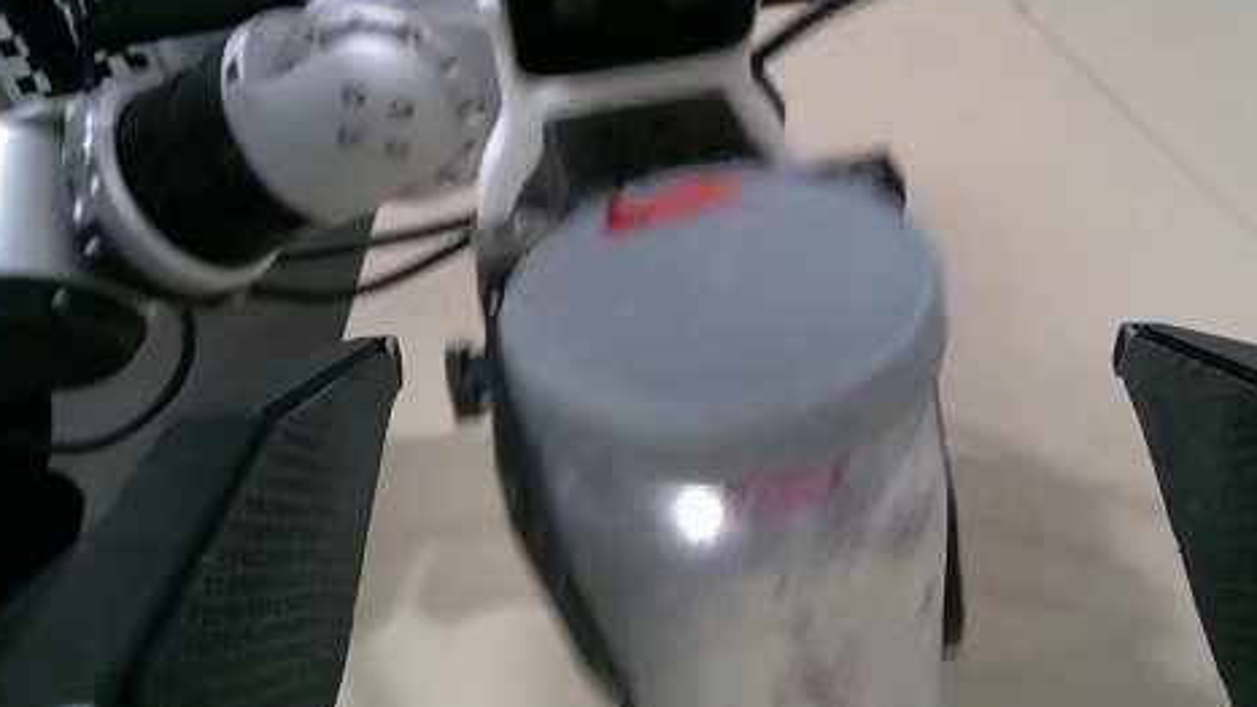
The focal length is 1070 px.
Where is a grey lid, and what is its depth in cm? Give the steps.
Position in the image: (732, 338)
Edge pixels: (500, 323), (942, 323)
Apparent span = 942 - 500 = 442 px
True span ≈ 4.6 cm
Distance from the camera = focal length · true span / apparent span = 1070 · 4.6 / 442 = 11.1 cm
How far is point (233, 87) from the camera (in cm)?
25.7
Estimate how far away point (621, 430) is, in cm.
10.0
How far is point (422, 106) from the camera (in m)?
0.250
